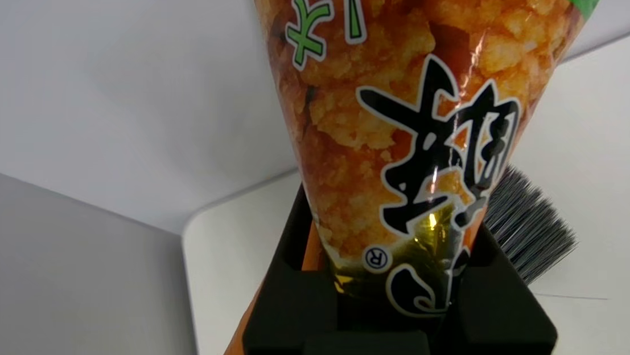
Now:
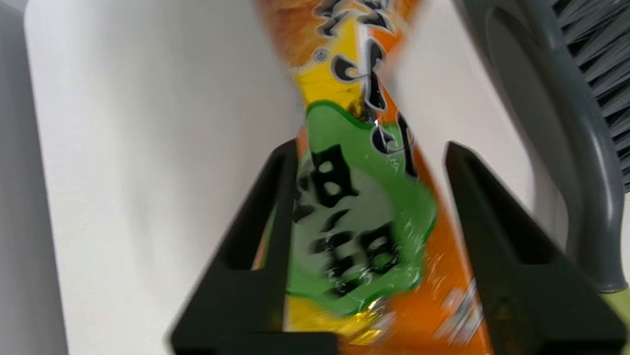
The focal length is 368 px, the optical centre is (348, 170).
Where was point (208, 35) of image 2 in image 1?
[278, 227]
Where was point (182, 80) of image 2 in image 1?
[266, 255]
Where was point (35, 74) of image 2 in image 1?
[186, 264]
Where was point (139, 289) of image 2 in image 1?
out of view
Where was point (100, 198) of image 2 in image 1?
[224, 334]
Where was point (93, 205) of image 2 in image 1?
[220, 340]
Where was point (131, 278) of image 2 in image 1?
out of view
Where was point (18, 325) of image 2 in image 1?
out of view
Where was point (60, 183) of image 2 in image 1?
[200, 329]
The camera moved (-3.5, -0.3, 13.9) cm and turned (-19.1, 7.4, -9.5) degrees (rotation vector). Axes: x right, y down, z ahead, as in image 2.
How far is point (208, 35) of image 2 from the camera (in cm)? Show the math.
In image 1: (278, 227)
Lens distortion: small
Without the rotation = (278, 227) rotated by (19.1, -7.4, 9.5) degrees = (228, 86)
Disparity in y = 86 - 35 = 51 px
Pixels from centre = 86 - 170 = -84 px
Depth = (focal length × move down - pixels from centre × move ahead) / disparity = (368 × (-0.3) - (-84) × 13.9) / 51 = (-110.4 - (-1167.6)) / 51 = 1057.2 / 51 = 20.7 cm
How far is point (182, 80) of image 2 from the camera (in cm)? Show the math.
In image 1: (266, 255)
Lens distortion: small
Without the rotation = (266, 255) rotated by (19.1, -7.4, 9.5) degrees = (213, 113)
Disparity in y = 113 - 80 = 33 px
Pixels from centre = 113 - 170 = -57 px
Depth = (focal length × move down - pixels from centre × move ahead) / disparity = (368 × (-0.3) - (-57) × 13.9) / 33 = (-110.4 - (-792.3)) / 33 = 681.9 / 33 = 20.7 cm
